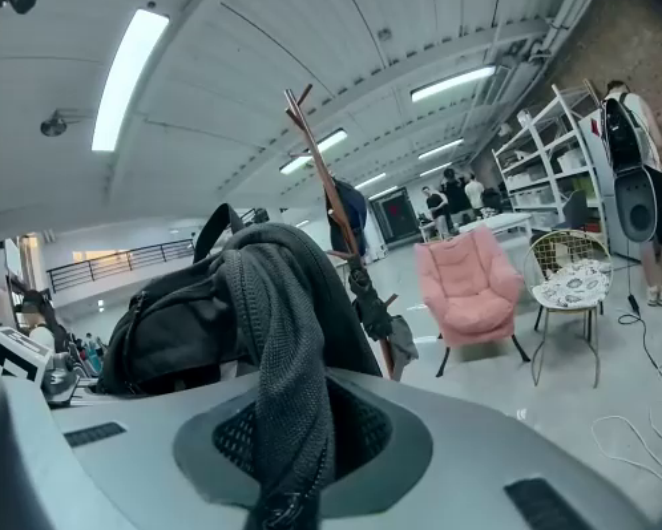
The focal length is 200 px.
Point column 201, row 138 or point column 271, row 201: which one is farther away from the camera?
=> point column 271, row 201
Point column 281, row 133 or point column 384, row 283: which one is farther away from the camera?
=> point column 384, row 283
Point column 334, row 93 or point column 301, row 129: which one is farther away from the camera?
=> point column 334, row 93
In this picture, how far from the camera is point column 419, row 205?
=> 530 centimetres
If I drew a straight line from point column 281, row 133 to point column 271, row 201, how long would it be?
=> 218 centimetres
